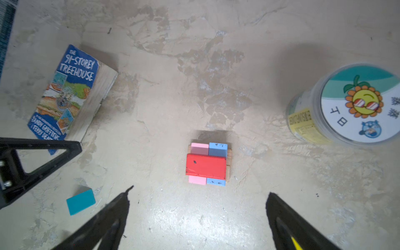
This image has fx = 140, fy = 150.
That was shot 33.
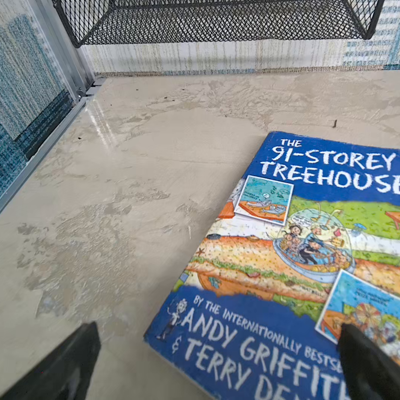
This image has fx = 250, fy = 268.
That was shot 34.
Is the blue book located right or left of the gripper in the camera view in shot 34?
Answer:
right
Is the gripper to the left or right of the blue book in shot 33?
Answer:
right
